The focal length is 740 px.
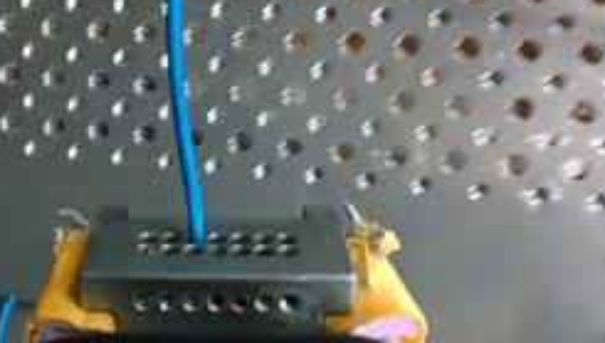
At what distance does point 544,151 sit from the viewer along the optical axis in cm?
27.5

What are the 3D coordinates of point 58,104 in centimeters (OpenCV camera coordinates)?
(-10.1, -2.8, 29.8)

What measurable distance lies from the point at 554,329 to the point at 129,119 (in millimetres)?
180

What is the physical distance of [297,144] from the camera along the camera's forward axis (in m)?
0.289

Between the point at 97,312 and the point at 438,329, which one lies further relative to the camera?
the point at 438,329

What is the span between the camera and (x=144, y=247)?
4.70 inches

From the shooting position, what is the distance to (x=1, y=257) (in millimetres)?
312

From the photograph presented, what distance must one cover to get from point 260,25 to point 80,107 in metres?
0.082

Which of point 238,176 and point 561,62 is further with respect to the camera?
point 238,176

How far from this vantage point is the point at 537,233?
0.279 m

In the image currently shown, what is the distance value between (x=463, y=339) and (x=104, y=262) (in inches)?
7.96

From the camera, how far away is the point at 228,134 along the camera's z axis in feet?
0.950

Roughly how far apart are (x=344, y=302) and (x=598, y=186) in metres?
0.186

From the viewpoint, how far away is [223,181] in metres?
0.293

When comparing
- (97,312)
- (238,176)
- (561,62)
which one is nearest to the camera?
(97,312)

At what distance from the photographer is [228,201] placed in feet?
0.963

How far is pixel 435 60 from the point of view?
27.6 centimetres

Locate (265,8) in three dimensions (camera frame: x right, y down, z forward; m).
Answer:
(-0.014, -0.061, 0.282)

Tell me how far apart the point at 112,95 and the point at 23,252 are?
3.21 inches

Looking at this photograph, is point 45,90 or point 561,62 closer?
point 561,62

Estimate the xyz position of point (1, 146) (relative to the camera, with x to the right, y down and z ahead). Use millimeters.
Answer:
(-128, -11, 304)

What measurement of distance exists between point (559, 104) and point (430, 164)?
1.85 inches

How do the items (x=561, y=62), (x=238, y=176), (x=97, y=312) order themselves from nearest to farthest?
(x=97, y=312) → (x=561, y=62) → (x=238, y=176)
